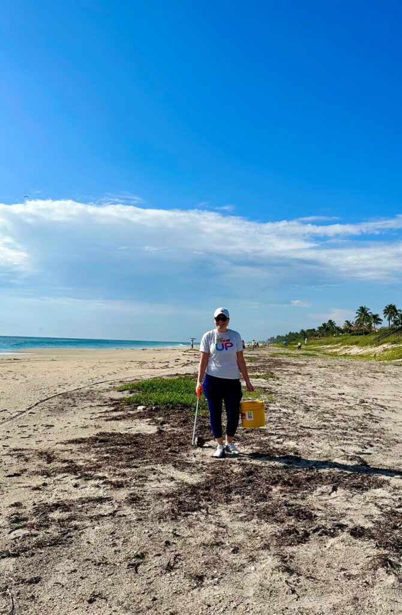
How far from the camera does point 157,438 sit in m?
8.02

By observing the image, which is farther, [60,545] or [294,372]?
[294,372]

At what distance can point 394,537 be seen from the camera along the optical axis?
418cm

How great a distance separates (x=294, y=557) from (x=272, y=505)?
3.70 ft

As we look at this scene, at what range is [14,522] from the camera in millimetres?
4504

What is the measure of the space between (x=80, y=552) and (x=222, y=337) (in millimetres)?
3923

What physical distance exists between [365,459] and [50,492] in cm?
494

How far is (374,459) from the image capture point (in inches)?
268

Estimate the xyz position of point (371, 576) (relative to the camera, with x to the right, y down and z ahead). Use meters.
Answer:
(1.48, 2.33, 3.56)

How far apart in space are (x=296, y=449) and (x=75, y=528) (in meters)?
4.26

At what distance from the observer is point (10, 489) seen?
5.43 meters

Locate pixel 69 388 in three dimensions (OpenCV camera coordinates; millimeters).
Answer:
(-4667, 2873, 14625)

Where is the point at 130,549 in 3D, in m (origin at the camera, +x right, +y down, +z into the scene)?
(-0.68, 2.34, 3.96)

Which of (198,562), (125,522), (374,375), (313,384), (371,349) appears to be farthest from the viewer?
(371,349)

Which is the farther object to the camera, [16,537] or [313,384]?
[313,384]

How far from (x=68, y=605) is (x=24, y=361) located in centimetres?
3055

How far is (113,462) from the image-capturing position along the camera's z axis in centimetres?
650

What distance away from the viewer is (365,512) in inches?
188

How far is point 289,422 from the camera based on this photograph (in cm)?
931

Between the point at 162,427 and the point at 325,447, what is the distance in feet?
11.2

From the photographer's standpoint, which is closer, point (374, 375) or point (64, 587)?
point (64, 587)

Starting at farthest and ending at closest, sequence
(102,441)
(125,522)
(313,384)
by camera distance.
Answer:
(313,384)
(102,441)
(125,522)

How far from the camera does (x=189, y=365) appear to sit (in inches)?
1040
